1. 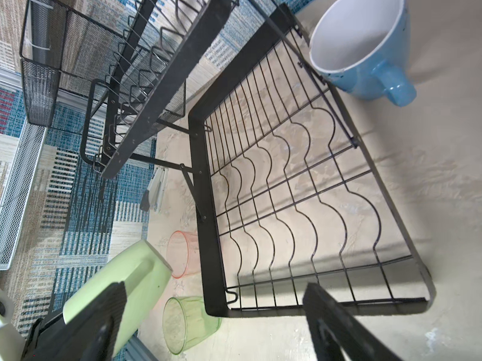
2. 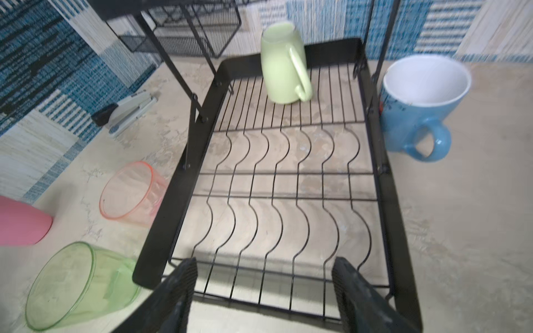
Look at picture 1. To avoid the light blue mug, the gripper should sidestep left.
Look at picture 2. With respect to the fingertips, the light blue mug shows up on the right side of the frame.
